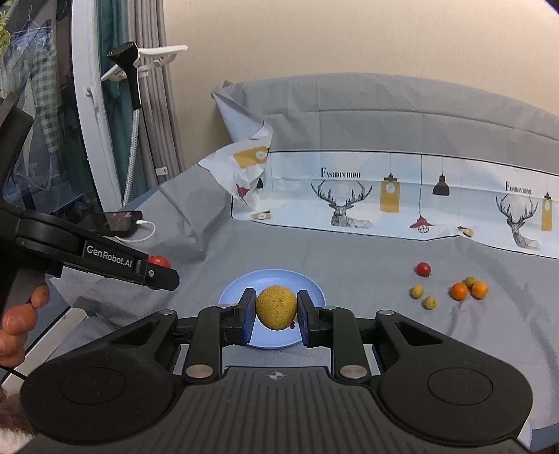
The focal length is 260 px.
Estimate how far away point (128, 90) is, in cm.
77.0
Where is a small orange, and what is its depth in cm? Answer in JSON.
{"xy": [458, 292], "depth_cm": 43.0}
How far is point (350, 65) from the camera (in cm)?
74.8
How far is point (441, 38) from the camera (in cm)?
56.8
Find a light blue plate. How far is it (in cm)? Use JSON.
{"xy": [265, 338], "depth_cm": 41.7}
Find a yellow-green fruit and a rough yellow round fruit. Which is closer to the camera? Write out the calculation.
Yellow-green fruit: pixel (429, 301), depth ≈ 42.9 cm
Rough yellow round fruit: pixel (276, 301), depth ≈ 11.9 cm
Depths: 11.9 < 42.9
Answer: rough yellow round fruit
